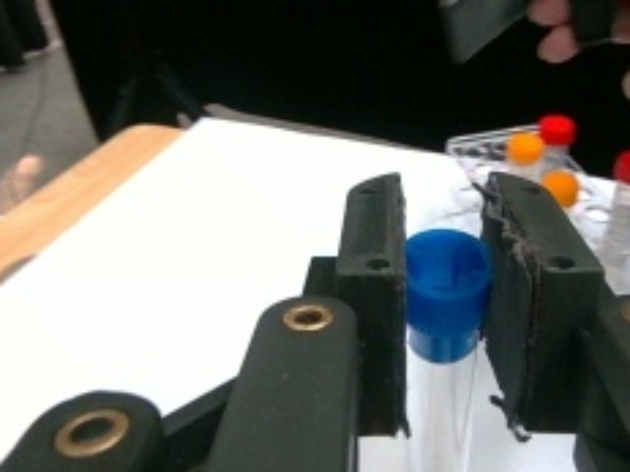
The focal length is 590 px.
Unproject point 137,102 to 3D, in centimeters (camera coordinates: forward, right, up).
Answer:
(157.0, -45.0, 34.6)

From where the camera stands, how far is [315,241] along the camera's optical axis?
19.07 inches

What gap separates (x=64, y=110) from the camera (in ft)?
7.052

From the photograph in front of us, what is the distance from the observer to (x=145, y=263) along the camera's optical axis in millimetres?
484

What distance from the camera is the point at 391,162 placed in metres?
0.568

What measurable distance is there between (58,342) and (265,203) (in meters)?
0.196

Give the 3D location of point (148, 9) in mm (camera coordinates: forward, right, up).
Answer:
(1423, -388, 535)

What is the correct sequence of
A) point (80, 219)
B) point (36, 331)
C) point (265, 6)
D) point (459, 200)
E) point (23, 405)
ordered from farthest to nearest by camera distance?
point (265, 6)
point (80, 219)
point (459, 200)
point (36, 331)
point (23, 405)

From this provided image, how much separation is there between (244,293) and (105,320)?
0.097 metres

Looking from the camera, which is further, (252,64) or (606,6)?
(252,64)

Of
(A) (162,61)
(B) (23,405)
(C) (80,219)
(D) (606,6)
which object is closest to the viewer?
(D) (606,6)

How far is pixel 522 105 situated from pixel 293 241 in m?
0.767

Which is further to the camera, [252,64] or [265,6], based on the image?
[252,64]

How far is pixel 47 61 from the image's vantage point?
251.9cm

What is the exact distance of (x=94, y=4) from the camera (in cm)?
141.8

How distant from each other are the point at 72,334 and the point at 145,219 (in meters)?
0.130

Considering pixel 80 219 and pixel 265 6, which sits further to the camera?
pixel 265 6

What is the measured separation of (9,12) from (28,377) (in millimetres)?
2412

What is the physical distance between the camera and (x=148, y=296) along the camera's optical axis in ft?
1.488

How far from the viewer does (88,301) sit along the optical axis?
455mm

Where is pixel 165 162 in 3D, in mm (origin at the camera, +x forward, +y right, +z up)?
(604, -146, 74)

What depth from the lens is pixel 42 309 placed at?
1.485 feet

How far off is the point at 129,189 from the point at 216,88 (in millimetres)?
966
